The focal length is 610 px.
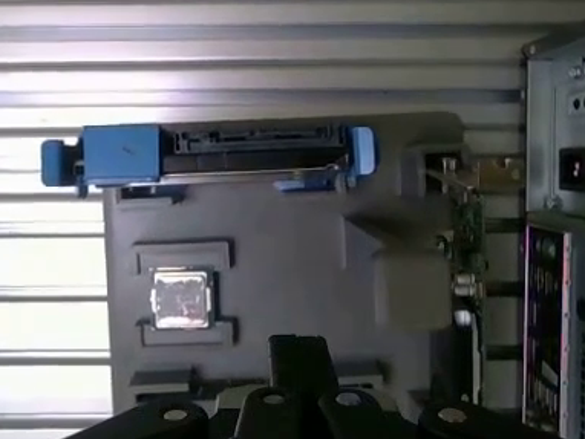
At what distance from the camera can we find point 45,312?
365 mm

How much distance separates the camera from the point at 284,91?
36.1 centimetres

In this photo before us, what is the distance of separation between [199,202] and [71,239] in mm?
82

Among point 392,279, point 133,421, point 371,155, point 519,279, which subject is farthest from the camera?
point 519,279

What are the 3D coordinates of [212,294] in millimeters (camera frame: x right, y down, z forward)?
(-47, 43, 354)

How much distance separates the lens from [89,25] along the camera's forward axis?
1.148 feet

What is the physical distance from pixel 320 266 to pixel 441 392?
0.095 metres

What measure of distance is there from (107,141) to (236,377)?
208mm

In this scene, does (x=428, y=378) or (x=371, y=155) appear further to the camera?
(x=428, y=378)

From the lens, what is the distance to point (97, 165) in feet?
0.666

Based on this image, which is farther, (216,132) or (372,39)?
(372,39)

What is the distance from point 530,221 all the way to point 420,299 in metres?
0.165

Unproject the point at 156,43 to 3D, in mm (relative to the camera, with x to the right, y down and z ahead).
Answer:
(-82, -106, 354)

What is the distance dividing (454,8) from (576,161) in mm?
114

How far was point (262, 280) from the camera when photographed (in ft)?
1.196

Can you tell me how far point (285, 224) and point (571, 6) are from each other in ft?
0.717

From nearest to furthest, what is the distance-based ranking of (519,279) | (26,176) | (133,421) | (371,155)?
(133,421) < (371,155) < (26,176) < (519,279)

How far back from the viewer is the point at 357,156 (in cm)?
20.5

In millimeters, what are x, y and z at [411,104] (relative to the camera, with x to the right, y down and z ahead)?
(72, -70, 367)

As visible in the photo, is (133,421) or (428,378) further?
(428,378)

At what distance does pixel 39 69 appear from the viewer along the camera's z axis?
35.1 cm

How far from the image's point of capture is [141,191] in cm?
34.6

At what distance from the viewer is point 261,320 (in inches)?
14.44
